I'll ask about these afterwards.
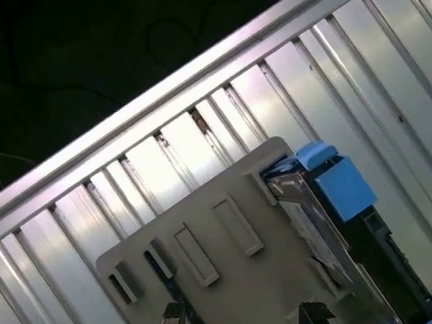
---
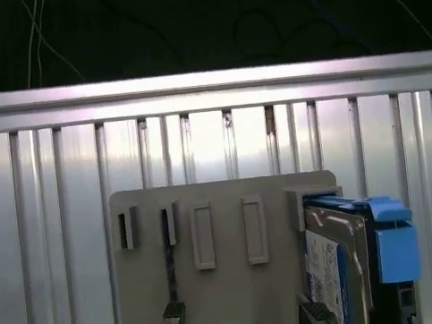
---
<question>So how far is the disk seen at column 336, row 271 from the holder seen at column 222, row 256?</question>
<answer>120 millimetres.</answer>
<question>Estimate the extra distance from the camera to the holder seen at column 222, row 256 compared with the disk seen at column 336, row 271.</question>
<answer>96 millimetres.</answer>
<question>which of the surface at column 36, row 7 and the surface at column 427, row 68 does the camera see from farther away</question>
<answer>The surface at column 36, row 7.</answer>
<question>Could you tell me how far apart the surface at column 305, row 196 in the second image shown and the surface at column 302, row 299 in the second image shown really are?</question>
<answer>95 millimetres.</answer>
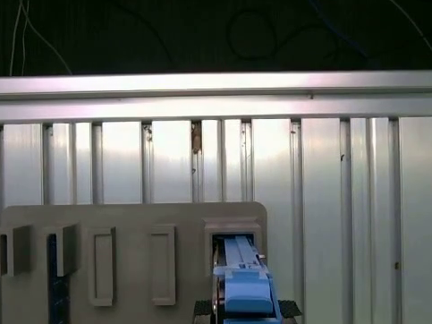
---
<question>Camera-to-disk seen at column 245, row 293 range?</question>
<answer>126 millimetres.</answer>
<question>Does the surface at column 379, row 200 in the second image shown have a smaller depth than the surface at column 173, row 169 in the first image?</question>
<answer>Yep.</answer>
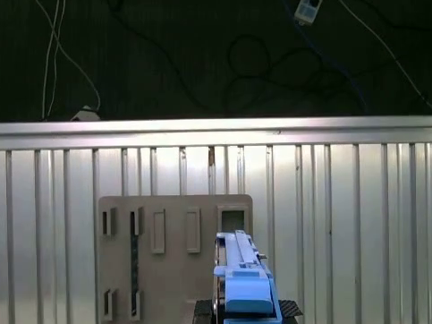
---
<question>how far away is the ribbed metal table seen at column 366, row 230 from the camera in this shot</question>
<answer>481 millimetres.</answer>
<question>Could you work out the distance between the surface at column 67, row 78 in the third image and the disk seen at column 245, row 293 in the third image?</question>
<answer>237 millimetres.</answer>
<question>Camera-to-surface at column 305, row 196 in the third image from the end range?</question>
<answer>286 millimetres.</answer>
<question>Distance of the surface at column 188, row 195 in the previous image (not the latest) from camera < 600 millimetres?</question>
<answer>Yep.</answer>
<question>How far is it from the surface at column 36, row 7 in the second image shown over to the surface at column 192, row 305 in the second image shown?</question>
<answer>1220 millimetres.</answer>
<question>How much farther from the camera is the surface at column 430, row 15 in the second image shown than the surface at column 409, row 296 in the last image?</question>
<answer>703 millimetres.</answer>
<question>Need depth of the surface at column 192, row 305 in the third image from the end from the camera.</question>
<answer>314 millimetres.</answer>
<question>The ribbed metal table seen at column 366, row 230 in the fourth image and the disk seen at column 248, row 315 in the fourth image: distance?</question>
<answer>407 millimetres.</answer>
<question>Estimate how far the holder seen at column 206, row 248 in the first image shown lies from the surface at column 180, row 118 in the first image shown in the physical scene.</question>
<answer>123 millimetres.</answer>
